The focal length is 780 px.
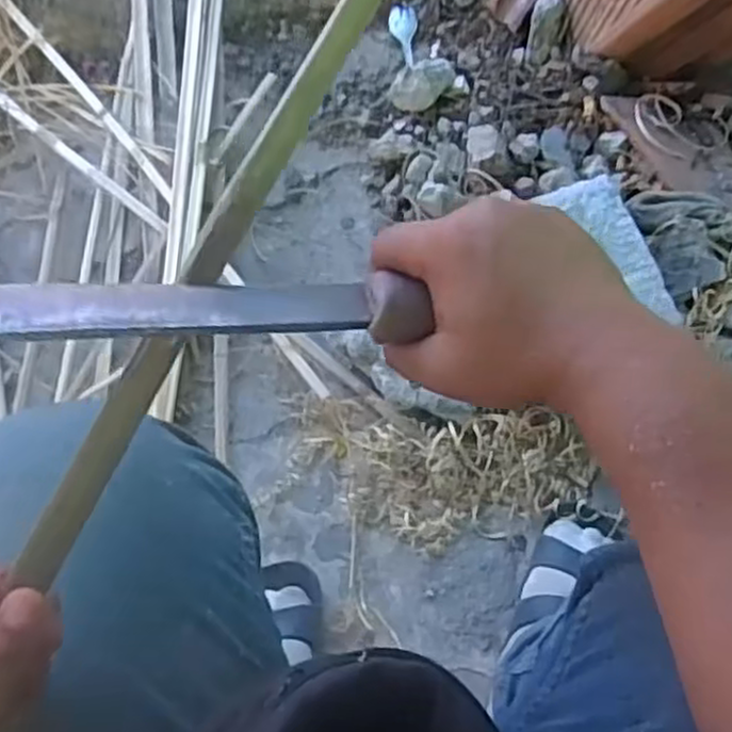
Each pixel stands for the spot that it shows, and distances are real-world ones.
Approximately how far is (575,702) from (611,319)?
19.5cm

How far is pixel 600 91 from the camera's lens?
0.921m

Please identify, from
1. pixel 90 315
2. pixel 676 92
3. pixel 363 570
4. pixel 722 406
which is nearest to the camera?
pixel 722 406

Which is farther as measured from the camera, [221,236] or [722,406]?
[221,236]

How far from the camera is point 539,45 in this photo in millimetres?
970

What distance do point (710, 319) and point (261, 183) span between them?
0.590 meters

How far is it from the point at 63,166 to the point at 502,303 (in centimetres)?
84.7

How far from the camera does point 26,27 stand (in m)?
1.044

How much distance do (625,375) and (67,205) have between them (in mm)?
872

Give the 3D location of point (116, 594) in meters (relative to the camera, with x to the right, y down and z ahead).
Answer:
(-0.119, 0.112, 0.388)

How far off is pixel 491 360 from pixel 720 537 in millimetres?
115

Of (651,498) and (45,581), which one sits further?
(45,581)

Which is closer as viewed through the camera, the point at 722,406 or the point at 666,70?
the point at 722,406

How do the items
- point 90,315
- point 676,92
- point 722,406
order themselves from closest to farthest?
point 722,406, point 90,315, point 676,92

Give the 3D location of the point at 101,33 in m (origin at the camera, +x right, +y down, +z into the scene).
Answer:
(-0.339, -0.431, 1.108)

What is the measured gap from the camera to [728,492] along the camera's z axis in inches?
10.37

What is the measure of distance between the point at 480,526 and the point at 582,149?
1.504 ft

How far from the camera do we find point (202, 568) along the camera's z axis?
0.425 meters

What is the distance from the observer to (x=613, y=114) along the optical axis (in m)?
0.908

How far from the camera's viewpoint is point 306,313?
0.347 metres

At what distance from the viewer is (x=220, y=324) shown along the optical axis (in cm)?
33.9

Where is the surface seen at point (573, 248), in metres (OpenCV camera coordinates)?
(0.090, -0.050, 0.333)

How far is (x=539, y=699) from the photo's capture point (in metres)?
0.384
